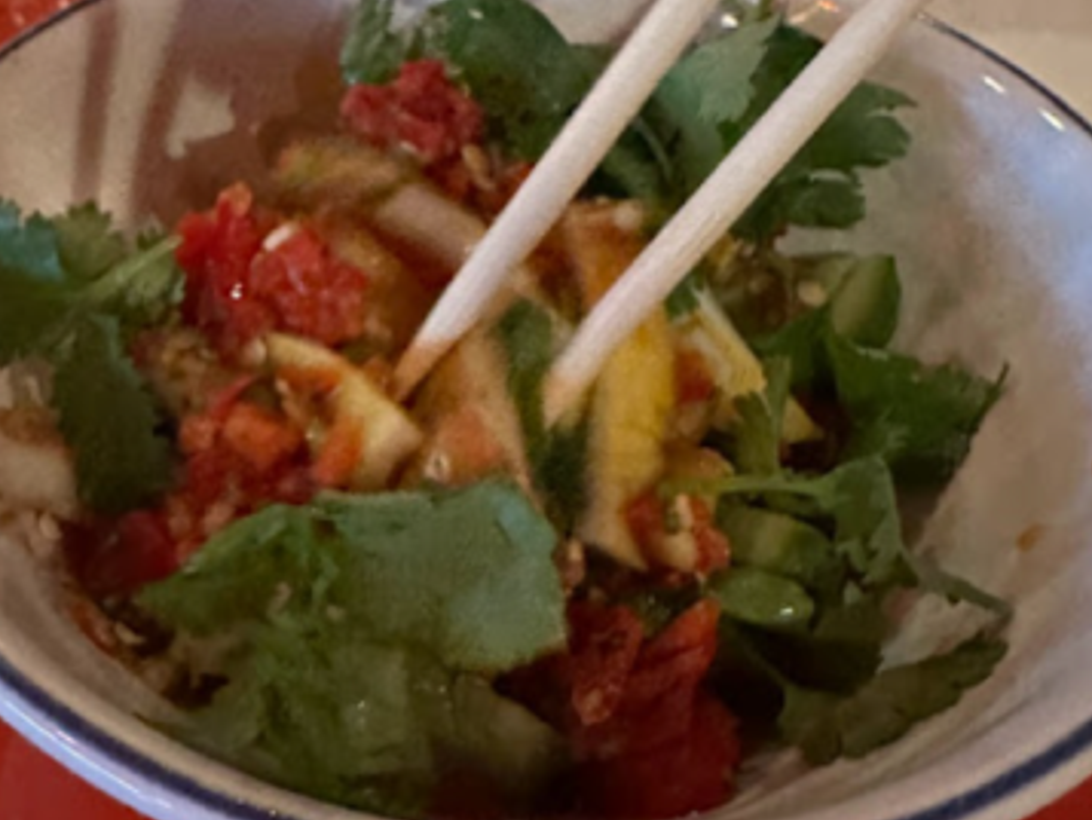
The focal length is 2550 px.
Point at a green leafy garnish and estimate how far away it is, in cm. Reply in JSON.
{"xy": [374, 641], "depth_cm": 30.0}
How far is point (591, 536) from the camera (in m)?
0.32
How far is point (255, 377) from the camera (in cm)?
32.9
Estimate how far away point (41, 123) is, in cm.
34.9
